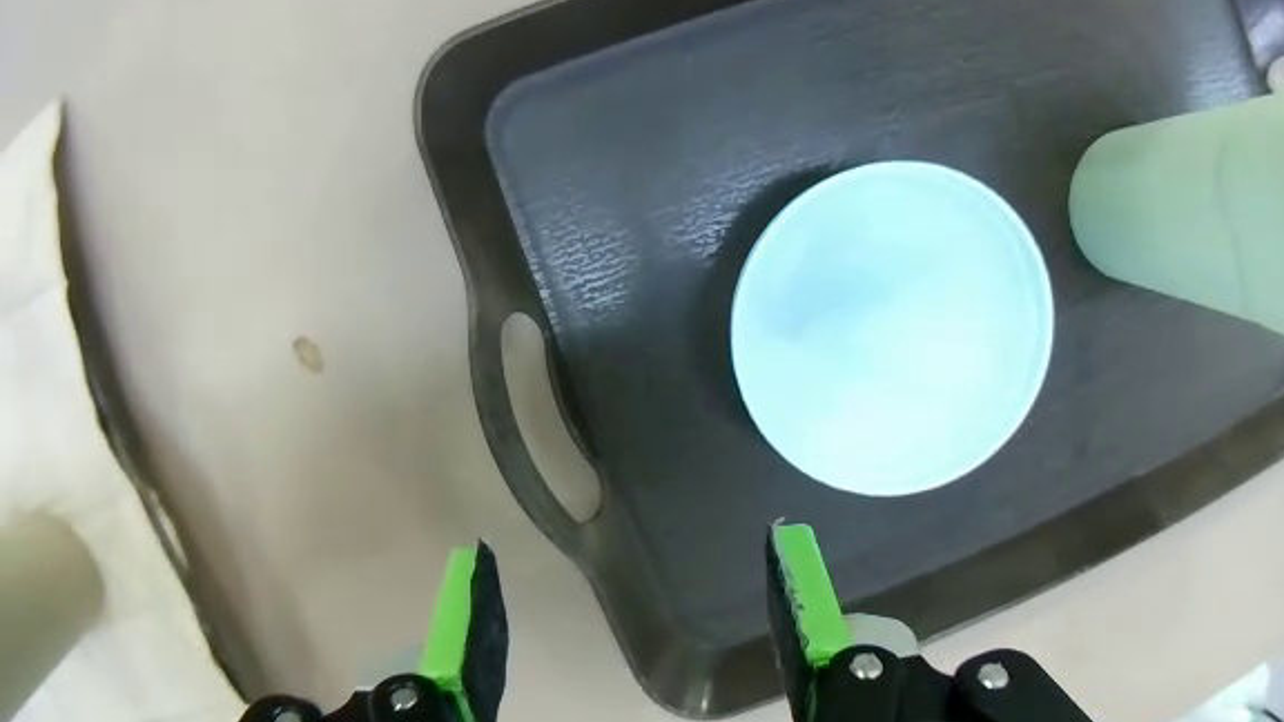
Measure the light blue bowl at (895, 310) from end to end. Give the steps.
Actual span: about 11.3 cm
Opposite edges: (892, 163), (892, 495)
Span in the image = 495 - 163 = 332 px
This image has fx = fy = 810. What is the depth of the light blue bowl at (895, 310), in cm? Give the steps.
Distance = focal length * actual span / span in the image = 810 * 11.3 / 332 = 27.6 cm
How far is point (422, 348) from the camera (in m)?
0.309
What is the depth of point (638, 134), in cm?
30.0
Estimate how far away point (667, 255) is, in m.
0.307
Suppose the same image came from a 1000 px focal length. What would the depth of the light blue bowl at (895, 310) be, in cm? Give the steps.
Distance = focal length * actual span / span in the image = 1000 * 11.3 / 332 = 34.0 cm
